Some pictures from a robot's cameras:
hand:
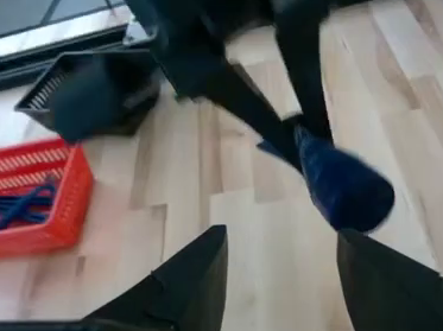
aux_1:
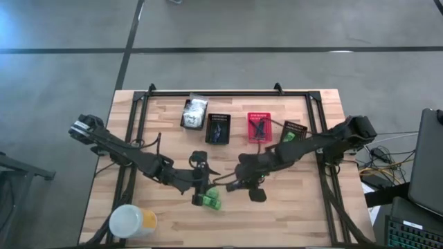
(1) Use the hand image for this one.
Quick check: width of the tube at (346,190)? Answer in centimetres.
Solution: I'd estimate 2.5 cm.
